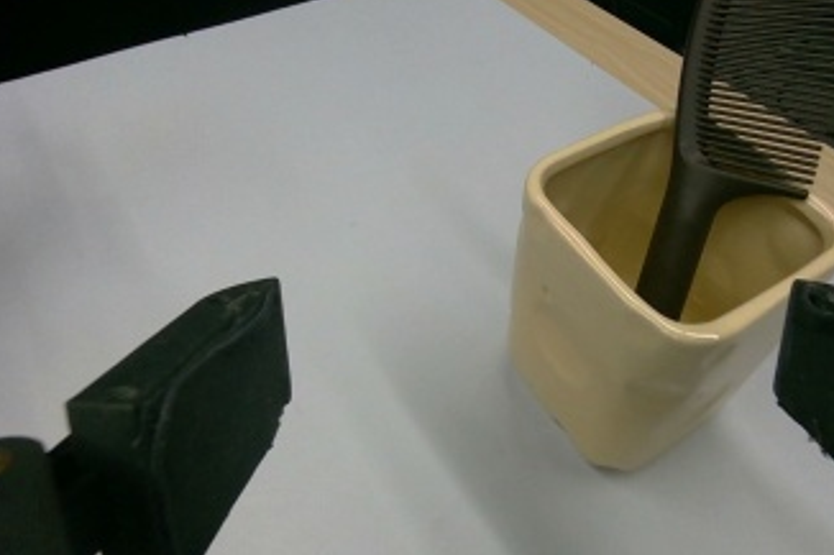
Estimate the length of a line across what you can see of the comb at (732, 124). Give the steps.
Physical size: about 4.6 cm
Edges: (679, 106), (817, 153)
Apparent size = sqrt((817 - 679)^2 + (153 - 106)^2) = 146 px
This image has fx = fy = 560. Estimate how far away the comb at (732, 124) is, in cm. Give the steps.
Depth = focal length * physical size / apparent size = 560 * 4.6 / 146 = 17.6 cm
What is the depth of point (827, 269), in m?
0.161
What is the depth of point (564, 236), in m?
0.164
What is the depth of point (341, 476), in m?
0.225
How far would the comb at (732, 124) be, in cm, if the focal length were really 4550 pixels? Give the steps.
Depth = focal length * physical size / apparent size = 4550 * 4.6 / 146 = 143.4 cm
